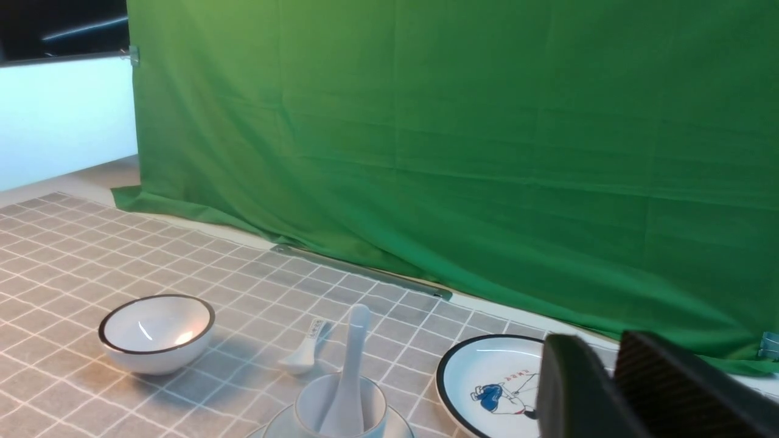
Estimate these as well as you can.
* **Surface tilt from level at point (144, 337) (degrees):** 23
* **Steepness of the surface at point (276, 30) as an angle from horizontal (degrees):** 86
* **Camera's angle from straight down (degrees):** 67
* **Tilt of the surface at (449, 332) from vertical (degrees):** 90
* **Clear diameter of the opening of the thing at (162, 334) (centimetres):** 10
